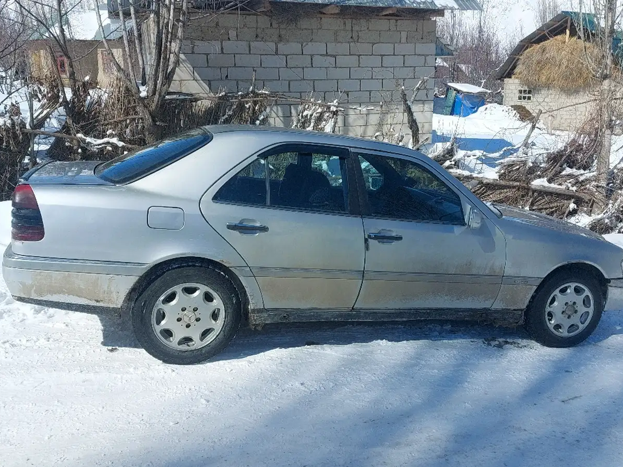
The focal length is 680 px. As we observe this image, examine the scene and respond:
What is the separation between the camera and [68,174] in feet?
15.4

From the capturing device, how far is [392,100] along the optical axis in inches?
567

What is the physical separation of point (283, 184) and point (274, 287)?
71cm

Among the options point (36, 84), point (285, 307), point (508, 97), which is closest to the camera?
point (285, 307)

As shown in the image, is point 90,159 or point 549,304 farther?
point 90,159

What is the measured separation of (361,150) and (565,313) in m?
2.07

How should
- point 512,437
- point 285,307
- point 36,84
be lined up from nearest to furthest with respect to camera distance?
point 512,437 → point 285,307 → point 36,84

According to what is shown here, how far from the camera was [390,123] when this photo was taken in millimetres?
13813

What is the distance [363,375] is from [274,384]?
2.03ft

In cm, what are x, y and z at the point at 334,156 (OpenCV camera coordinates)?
(17, -54, 479)

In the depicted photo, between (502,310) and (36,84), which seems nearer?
(502,310)

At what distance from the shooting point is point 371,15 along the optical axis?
13.6 metres

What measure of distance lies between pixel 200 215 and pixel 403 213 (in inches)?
56.5

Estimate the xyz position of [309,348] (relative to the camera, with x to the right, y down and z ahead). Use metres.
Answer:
(-0.01, 0.85, 4.95)

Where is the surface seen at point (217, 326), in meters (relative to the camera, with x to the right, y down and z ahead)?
(-0.62, 0.61, 4.50)

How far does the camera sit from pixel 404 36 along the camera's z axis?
47.1ft

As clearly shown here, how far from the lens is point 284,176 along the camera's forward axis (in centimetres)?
466

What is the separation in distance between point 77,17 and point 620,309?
31.5 metres

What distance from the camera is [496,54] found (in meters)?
49.5

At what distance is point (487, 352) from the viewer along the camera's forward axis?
16.7 feet

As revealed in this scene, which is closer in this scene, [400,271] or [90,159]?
[400,271]

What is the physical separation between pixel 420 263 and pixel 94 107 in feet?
20.7

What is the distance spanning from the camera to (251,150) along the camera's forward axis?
4.56 m
